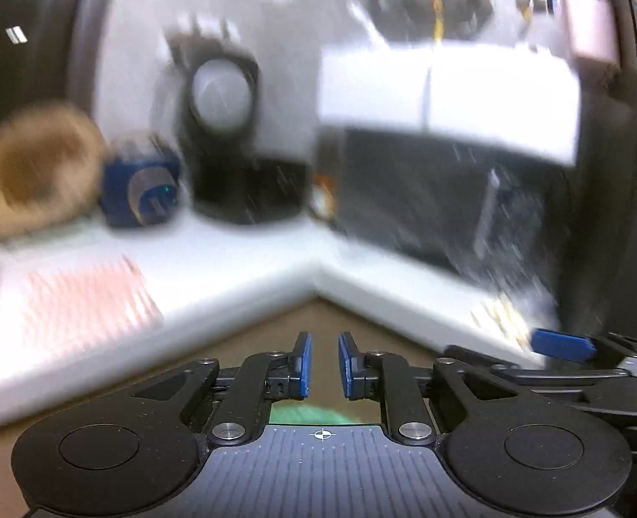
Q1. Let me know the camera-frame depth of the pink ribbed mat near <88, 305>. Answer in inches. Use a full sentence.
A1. The pink ribbed mat near <88, 305> is at a depth of 14.5 inches.

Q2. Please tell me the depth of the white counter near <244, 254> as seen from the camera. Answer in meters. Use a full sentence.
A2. Looking through the camera, the white counter near <244, 254> is about 0.628 meters away.

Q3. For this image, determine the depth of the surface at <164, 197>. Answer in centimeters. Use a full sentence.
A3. From the viewpoint of this photo, the surface at <164, 197> is 65.1 centimeters away.

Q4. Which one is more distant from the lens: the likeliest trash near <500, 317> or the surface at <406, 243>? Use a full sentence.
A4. Depth comparison of the likeliest trash near <500, 317> and the surface at <406, 243>: the farther is the surface at <406, 243>.

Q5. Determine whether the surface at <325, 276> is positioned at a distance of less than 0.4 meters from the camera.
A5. No.

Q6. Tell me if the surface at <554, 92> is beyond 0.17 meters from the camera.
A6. Yes.

